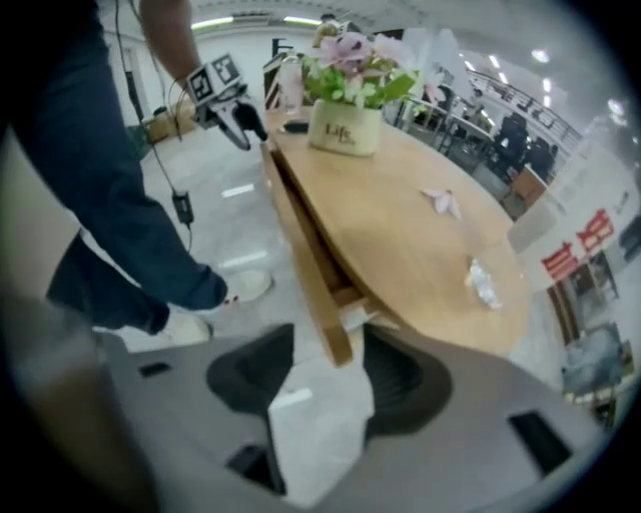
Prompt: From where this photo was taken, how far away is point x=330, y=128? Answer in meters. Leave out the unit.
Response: 0.193

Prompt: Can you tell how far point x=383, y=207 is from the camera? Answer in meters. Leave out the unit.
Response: 0.147

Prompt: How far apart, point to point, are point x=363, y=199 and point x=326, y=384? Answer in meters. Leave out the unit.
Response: 0.544

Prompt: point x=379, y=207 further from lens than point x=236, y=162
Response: No.

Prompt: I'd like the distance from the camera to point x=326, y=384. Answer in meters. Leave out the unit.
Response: 0.397

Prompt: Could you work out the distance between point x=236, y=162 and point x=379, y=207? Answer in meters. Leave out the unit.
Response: 1.463

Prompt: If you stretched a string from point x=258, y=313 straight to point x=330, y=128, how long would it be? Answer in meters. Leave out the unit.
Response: 0.570

